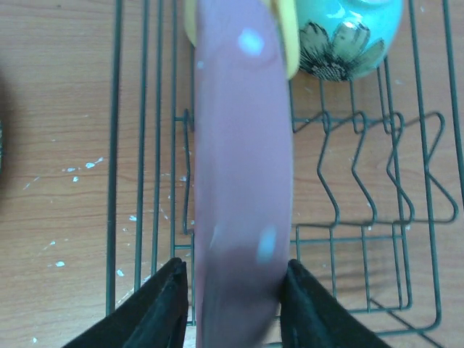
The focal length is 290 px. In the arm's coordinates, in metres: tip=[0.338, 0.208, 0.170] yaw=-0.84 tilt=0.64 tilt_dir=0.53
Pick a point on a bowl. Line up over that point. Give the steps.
Bowl: at (348, 30)
Going straight down, the gripper lands at: (236, 269)
Error right in the picture ~ 0.104 m
Error up in the picture ~ 0.161 m
Picture right, in the arm's axes = (cos(yaw), sin(yaw)) = (cos(-0.84), sin(-0.84)) = (0.667, -0.745)
Picture up, in the arm's axes = (-sin(yaw), cos(yaw)) = (0.745, 0.667)
Move = error right * picture right + error up * picture up = 0.104 * (0.667, -0.745) + 0.161 * (0.745, 0.667) = (0.189, 0.030) m
New position = tip + move = (0.338, 0.208) + (0.189, 0.030) = (0.527, 0.238) m
Length of the move = sqrt(0.189**2 + 0.030**2) = 0.191 m
Lined up before the move (within 0.02 m)? 0.191 >= 0.02, so no
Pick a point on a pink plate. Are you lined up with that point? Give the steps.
Pink plate: at (243, 182)
Going straight down, the gripper lands at: (236, 269)
Error right in the picture ~ 0.000 m
Error up in the picture ~ 0.028 m
Picture right, in the arm's axes = (cos(yaw), sin(yaw)) = (cos(-0.84), sin(-0.84)) = (0.667, -0.745)
Picture up, in the arm's axes = (-sin(yaw), cos(yaw)) = (0.745, 0.667)
Move = error right * picture right + error up * picture up = 0.000 * (0.667, -0.745) + 0.028 * (0.745, 0.667) = (0.021, 0.019) m
New position = tip + move = (0.338, 0.208) + (0.021, 0.019) = (0.359, 0.227) m
Length of the move = sqrt(0.021**2 + 0.019**2) = 0.028 m
Lined up (within 0.02 m)? 0.028 >= 0.02, so no
